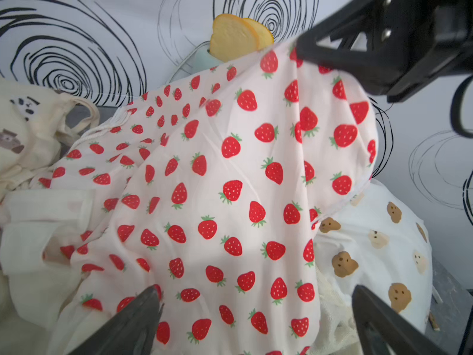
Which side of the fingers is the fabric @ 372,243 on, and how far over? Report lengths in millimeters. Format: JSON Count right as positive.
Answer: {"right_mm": 184}
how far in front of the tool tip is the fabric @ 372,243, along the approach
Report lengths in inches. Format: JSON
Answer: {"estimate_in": 6.8}
